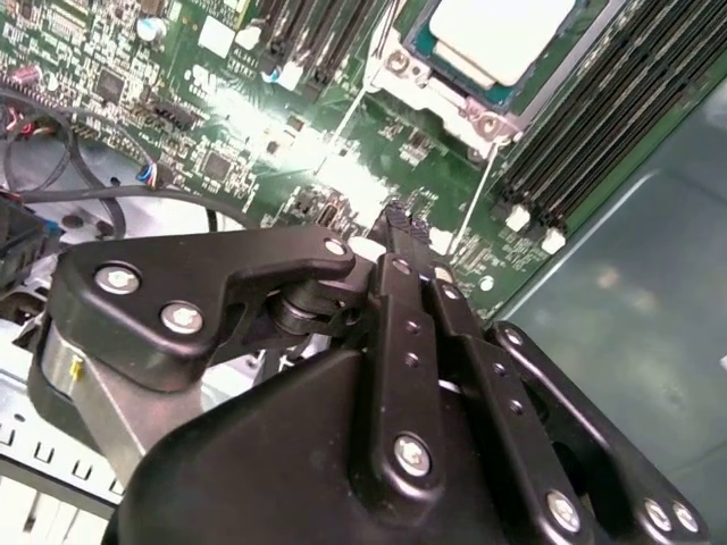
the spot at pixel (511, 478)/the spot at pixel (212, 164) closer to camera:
The spot at pixel (511, 478)
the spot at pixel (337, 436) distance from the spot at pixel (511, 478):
0.03m
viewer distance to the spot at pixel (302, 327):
0.11m
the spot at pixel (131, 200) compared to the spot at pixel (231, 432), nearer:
The spot at pixel (231, 432)
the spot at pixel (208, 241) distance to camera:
0.09m
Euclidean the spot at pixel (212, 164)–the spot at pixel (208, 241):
0.14m
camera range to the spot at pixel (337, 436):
0.07m
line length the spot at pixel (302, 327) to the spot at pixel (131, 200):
0.19m
